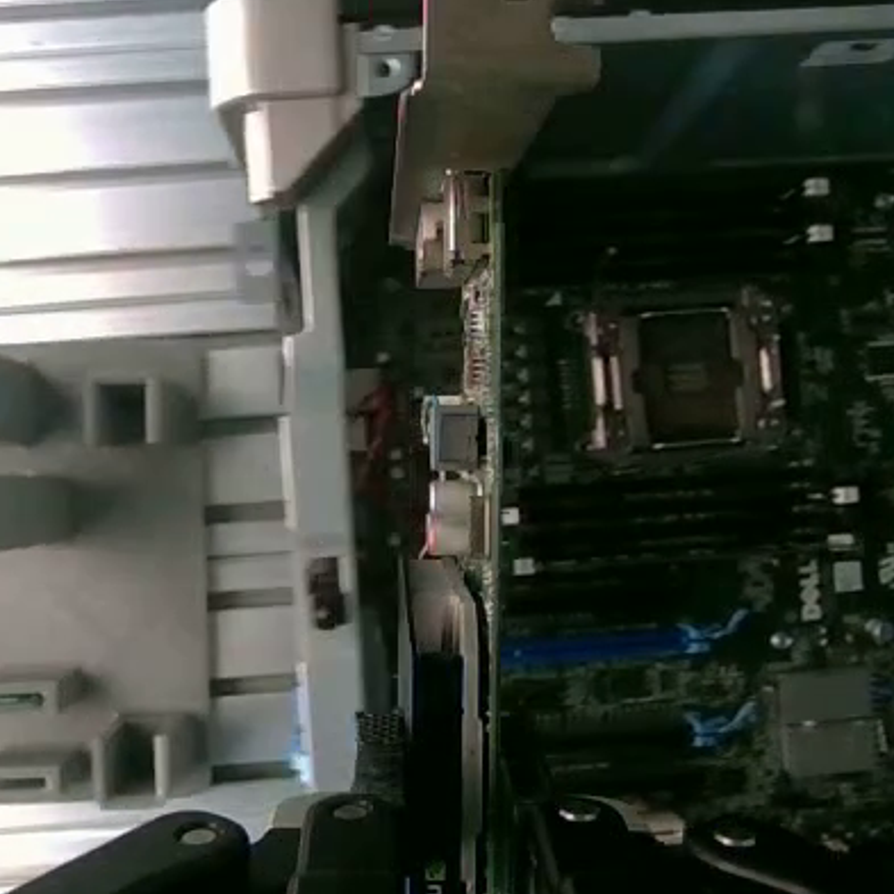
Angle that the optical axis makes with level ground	86°
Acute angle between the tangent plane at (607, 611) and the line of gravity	89°
